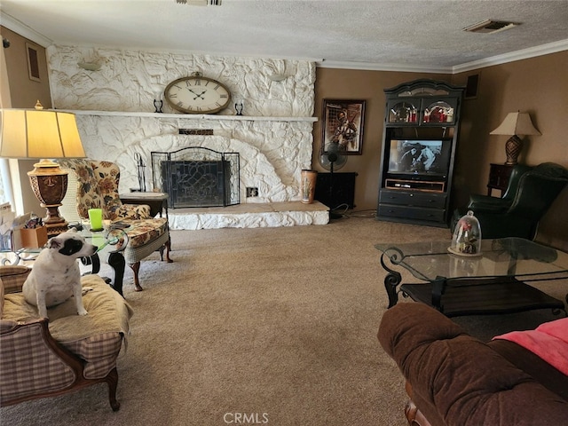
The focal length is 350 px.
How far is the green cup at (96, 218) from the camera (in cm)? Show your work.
Edge pixels: (95, 208), (96, 231)
True size ≈ 15.8 cm
Size in the image = sqrt((96 - 95)^2 + (231 - 208)^2) = 23 px
Depth = focal length * true size / size in the image = 350 * 15.8 / 23 = 240.4 cm
